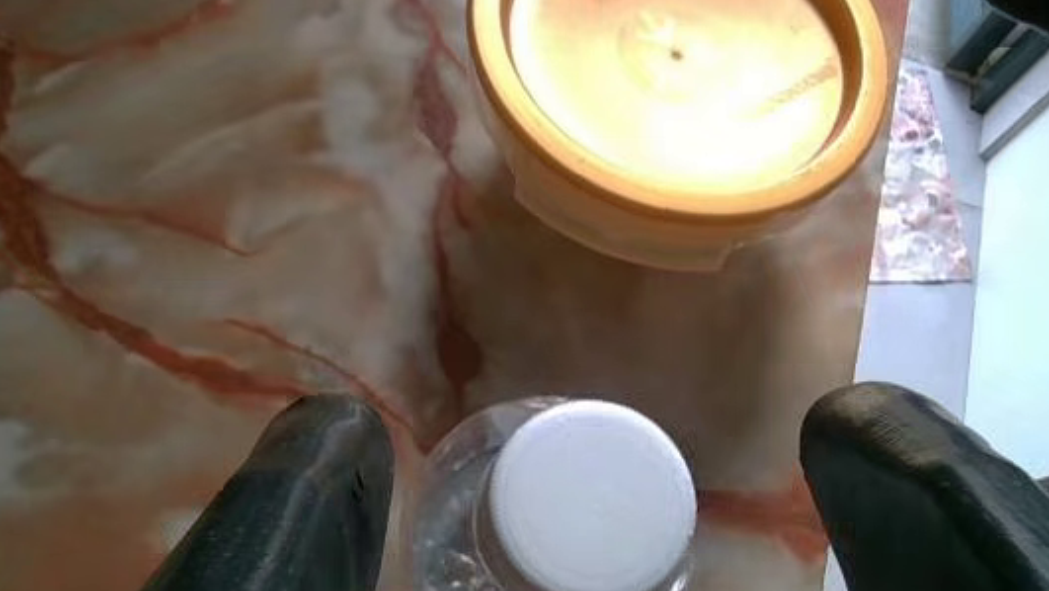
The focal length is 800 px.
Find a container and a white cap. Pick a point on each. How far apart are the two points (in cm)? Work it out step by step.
Container: pixel (682, 78), depth ≈ 24.1 cm
White cap: pixel (593, 499), depth ≈ 10.5 cm
Gap in the image plane ≈ 11.5 cm
Depth gap = 24.1 − 10.5 = 13.6 cm
Straight-line distance = √(gap in the image plane² + depth gap²) = √(11.5² + 13.6²) = 17.8 cm
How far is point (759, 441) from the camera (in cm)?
26.1
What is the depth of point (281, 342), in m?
0.251
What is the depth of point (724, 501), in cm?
25.3
